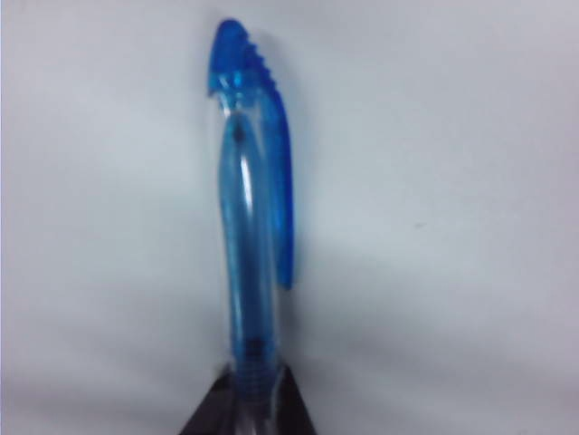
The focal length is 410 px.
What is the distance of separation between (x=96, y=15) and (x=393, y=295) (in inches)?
3.19

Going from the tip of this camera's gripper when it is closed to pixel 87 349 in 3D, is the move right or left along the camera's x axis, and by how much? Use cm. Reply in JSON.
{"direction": "left", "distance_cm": 4.0}

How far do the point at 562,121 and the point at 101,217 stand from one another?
3.72 inches

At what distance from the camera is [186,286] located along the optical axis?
3.63 inches

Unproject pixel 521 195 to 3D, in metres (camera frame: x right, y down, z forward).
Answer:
(0.046, -0.004, 0.084)

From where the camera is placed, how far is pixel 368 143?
0.082m

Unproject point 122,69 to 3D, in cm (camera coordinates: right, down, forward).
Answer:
(-3.2, -2.8, 7.8)

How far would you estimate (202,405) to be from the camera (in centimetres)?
8.3

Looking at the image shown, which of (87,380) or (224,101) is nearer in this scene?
(224,101)

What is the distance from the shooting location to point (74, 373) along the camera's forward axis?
0.331 ft

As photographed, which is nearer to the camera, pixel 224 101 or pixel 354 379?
pixel 224 101

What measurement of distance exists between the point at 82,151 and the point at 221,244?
33mm

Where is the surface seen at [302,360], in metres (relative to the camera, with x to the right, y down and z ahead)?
(0.002, 0.034, 0.097)

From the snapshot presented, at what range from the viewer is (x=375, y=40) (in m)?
0.076

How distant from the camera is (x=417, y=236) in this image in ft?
0.287

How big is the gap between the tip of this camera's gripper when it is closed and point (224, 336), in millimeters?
12

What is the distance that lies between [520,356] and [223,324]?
0.069 meters

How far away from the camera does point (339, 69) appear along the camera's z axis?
0.077 meters

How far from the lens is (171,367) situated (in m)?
0.099

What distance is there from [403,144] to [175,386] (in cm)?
7.8

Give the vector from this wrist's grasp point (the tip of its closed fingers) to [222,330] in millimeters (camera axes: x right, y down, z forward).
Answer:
(-8, -11, 0)

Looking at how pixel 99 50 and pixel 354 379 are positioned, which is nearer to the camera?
pixel 99 50

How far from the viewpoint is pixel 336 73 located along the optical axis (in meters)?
0.077

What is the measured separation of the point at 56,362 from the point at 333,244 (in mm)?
73
